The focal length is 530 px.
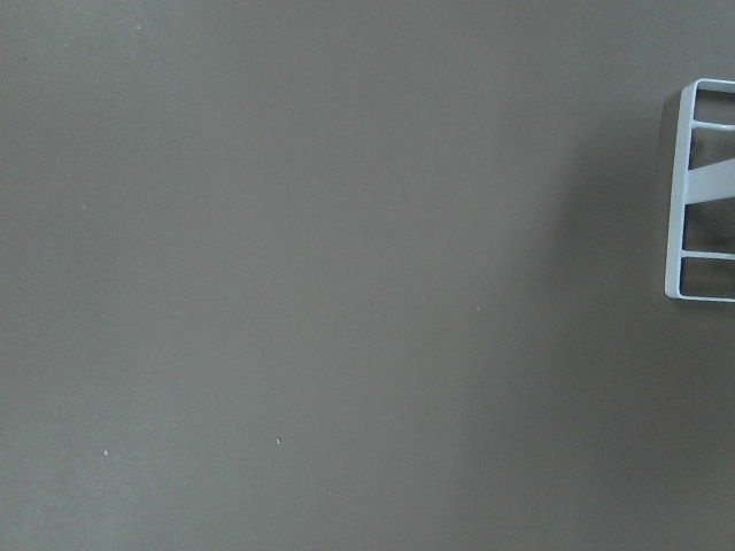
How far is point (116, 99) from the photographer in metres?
0.275

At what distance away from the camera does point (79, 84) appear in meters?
0.275

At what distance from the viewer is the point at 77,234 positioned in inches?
10.90

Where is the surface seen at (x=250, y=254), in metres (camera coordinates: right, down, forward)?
(-0.060, -0.013, 0.275)

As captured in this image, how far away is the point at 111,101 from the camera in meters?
0.275

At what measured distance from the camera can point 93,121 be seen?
27.5 centimetres

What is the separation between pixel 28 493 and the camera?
292 millimetres

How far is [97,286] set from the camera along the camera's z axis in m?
0.278

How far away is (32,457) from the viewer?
289 millimetres

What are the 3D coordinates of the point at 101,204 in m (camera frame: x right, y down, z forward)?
(-0.138, -0.038, 0.276)

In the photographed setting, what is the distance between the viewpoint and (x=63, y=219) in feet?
0.908
